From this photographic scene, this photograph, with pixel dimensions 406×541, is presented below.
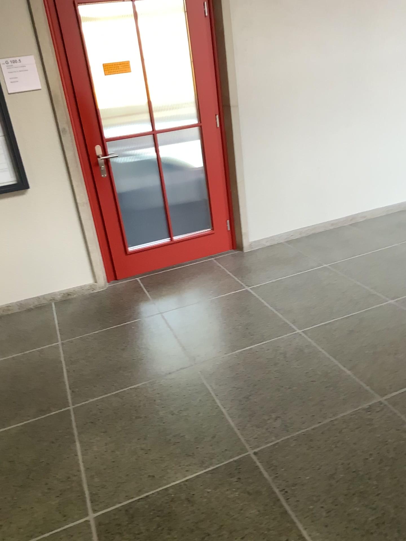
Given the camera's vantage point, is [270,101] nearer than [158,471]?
No

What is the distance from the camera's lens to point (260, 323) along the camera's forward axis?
2850mm

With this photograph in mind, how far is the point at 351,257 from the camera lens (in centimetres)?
356

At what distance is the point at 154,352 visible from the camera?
2668mm

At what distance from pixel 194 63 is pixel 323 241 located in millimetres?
1821

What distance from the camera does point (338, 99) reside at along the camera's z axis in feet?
12.6

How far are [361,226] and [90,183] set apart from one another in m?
2.46

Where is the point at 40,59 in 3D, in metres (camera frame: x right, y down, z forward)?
(-1.07, -1.37, 2.93)

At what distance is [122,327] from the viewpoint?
2.98m

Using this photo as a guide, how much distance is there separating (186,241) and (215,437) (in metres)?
2.09

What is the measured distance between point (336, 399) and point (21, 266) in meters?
2.40

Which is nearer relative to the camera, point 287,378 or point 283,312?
point 287,378

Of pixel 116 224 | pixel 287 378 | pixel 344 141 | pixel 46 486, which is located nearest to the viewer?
pixel 46 486

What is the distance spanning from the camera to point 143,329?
293 centimetres

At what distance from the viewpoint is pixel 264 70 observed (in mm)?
3504

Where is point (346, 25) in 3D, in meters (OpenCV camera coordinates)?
(1.16, -1.98, 3.64)

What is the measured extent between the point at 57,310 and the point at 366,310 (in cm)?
216

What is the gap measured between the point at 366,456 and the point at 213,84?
111 inches

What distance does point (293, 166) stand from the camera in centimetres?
390

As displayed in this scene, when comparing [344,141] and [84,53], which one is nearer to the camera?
[84,53]

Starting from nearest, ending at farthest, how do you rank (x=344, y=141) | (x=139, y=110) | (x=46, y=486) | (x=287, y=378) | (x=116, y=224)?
(x=46, y=486)
(x=287, y=378)
(x=139, y=110)
(x=116, y=224)
(x=344, y=141)

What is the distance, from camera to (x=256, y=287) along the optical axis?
3303 mm

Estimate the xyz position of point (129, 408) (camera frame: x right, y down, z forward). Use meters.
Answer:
(-0.37, 0.70, 2.24)
